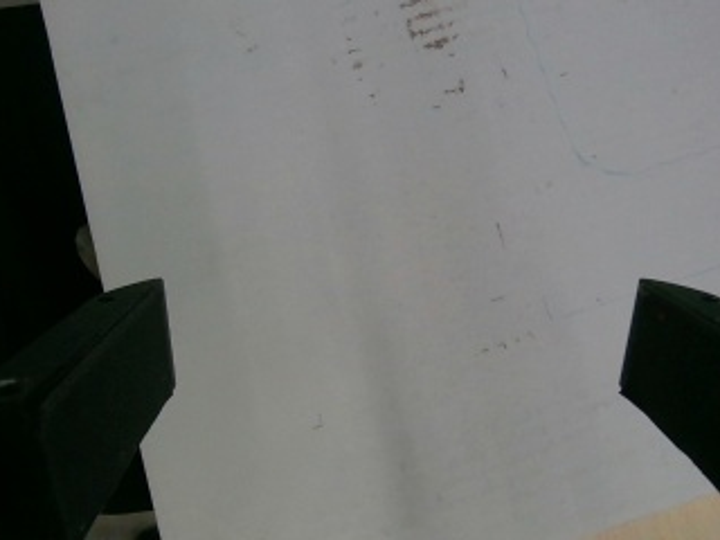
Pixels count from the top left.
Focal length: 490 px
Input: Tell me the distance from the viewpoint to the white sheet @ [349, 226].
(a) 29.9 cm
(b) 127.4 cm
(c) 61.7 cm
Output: (a) 29.9 cm
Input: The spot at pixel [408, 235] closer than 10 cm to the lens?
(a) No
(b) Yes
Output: (a) No
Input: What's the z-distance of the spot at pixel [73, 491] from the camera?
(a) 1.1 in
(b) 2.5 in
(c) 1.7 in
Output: (b) 2.5 in
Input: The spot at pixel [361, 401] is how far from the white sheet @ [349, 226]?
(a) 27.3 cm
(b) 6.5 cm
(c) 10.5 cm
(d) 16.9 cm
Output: (c) 10.5 cm
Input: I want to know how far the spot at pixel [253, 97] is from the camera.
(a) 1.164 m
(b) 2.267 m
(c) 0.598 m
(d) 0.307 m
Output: (d) 0.307 m
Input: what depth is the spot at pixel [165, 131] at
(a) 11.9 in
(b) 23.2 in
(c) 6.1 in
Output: (a) 11.9 in
